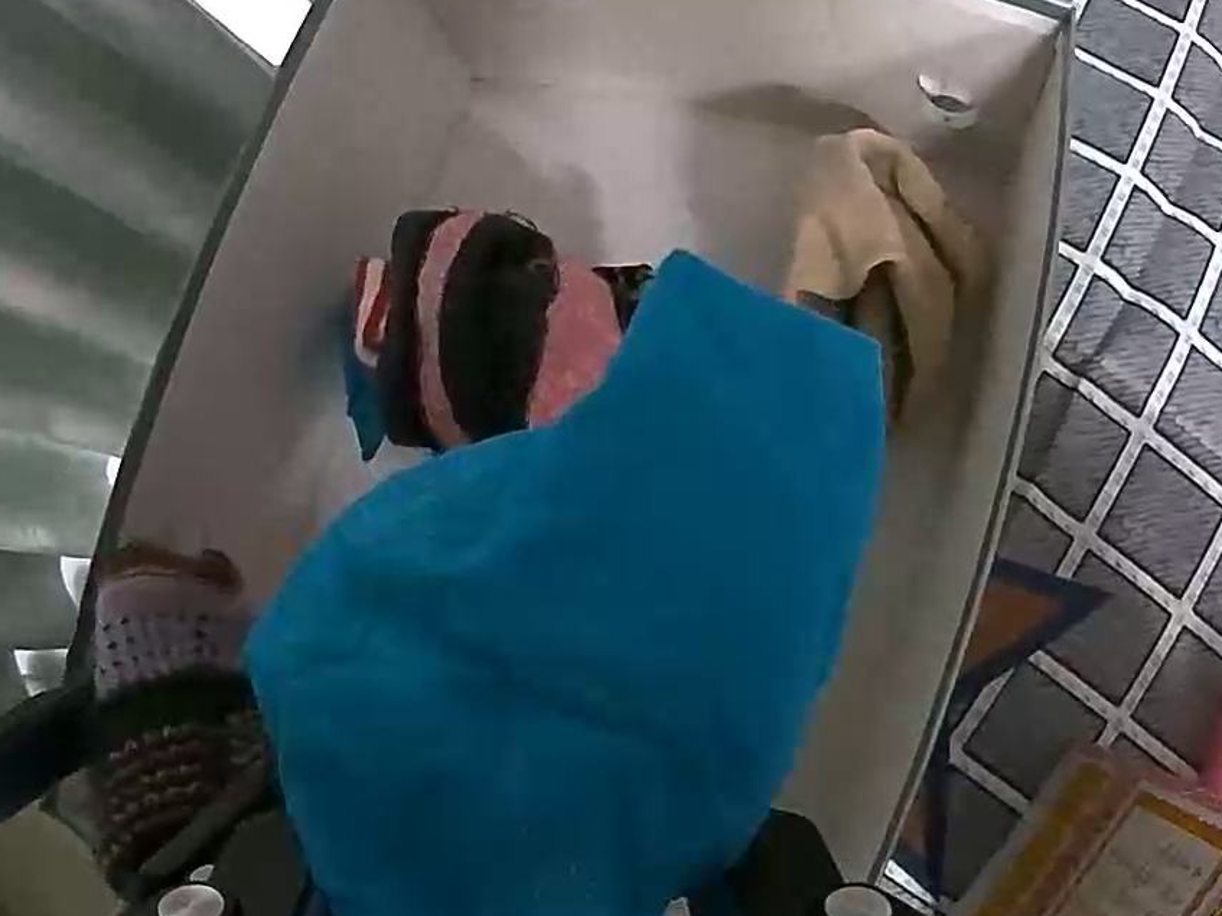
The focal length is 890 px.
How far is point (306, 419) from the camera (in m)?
0.278
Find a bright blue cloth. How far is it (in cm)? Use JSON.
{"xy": [561, 651], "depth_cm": 8.2}
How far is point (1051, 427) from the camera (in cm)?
23.3
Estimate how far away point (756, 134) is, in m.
0.267
